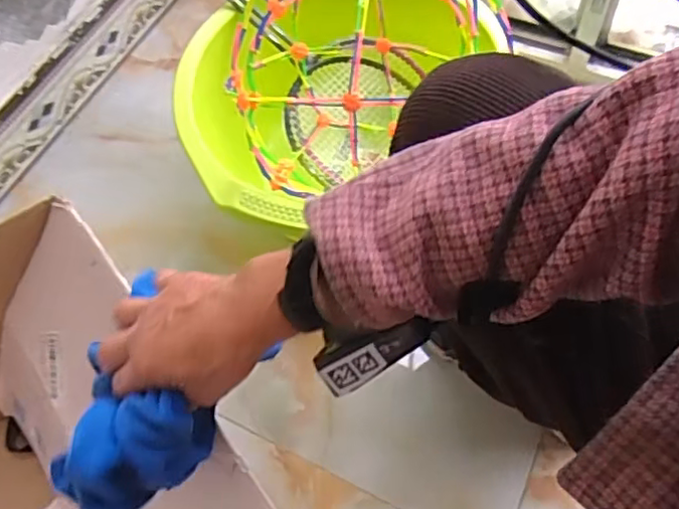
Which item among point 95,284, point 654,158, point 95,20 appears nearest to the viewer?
point 654,158

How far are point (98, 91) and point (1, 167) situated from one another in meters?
0.192

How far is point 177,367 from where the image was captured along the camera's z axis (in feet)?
1.266

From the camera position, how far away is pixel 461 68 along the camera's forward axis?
0.420 m

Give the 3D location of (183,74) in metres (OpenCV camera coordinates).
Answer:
(-0.193, -0.225, 0.783)

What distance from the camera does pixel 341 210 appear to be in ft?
1.098

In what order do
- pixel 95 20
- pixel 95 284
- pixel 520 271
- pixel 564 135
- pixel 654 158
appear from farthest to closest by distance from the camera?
pixel 95 20 → pixel 95 284 → pixel 520 271 → pixel 564 135 → pixel 654 158

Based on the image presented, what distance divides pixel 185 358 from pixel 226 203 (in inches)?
11.86

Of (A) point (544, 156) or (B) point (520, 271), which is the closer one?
(A) point (544, 156)

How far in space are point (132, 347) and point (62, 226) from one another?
9.00 inches

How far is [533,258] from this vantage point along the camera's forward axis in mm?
304

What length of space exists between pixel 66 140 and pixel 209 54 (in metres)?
0.325

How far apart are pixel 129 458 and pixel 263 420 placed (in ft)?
1.186

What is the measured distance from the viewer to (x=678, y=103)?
0.802 ft

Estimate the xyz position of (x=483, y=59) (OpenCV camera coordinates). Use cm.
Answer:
(9.6, -13.1, 41.7)

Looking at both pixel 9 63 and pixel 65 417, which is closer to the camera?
pixel 65 417

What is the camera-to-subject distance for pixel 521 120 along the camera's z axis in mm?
295

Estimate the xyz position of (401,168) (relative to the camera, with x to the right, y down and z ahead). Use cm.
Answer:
(3.4, -4.8, 34.6)

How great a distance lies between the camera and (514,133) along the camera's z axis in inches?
11.57

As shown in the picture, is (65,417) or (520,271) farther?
(65,417)

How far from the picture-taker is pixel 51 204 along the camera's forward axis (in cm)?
58.5

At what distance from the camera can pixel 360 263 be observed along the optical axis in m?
0.323

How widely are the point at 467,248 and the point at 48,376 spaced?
17.96 inches
